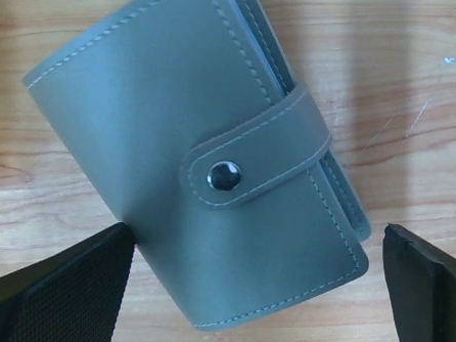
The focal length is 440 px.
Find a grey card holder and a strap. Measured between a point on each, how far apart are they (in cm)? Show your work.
Grey card holder: pixel (181, 112), depth ≈ 12.6 cm
Strap: pixel (277, 143), depth ≈ 12.4 cm
Gap across the image ≈ 2.9 cm
Depth gap = 12.6 - 12.4 = 0.2 cm
Distance = sqrt(gap across the image^2 + depth gap^2) = sqrt(2.9^2 + 0.2^2) = 2.9 cm
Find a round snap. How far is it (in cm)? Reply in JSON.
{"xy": [223, 176], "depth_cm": 12.7}
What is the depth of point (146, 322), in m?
0.183
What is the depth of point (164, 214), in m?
0.136
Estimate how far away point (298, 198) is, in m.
0.131
